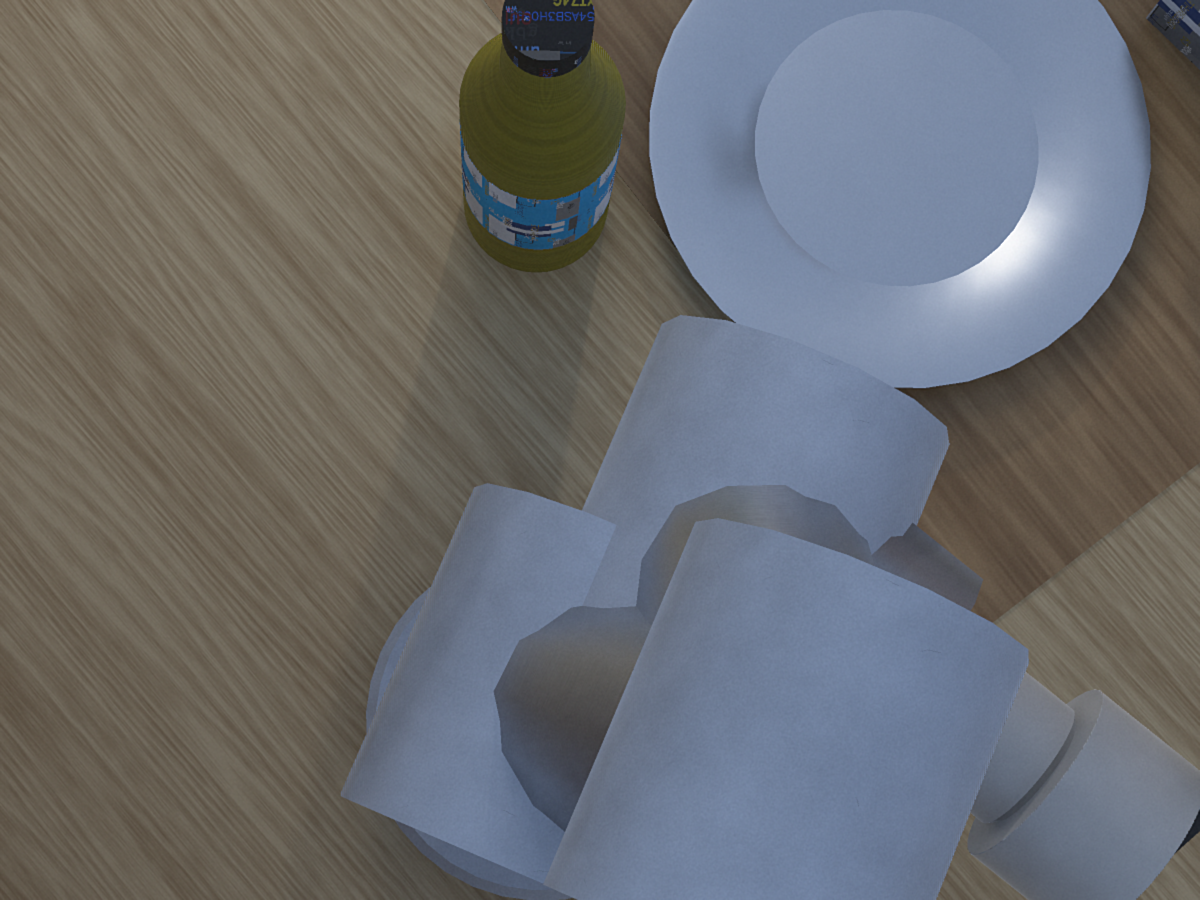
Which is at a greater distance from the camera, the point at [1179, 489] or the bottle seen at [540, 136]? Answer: point at [1179, 489]
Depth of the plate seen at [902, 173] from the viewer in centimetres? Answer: 103.1
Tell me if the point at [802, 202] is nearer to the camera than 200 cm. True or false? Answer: True.
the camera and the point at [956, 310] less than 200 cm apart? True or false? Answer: True.
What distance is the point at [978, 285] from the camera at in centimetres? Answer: 102.1
